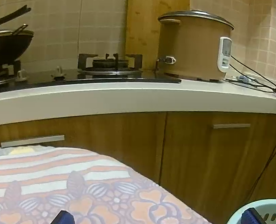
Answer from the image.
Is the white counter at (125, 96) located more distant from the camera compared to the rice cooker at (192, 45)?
no

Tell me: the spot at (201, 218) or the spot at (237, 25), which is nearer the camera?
The spot at (201, 218) is closest.

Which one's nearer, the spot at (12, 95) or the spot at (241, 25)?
The spot at (12, 95), by the look of it.

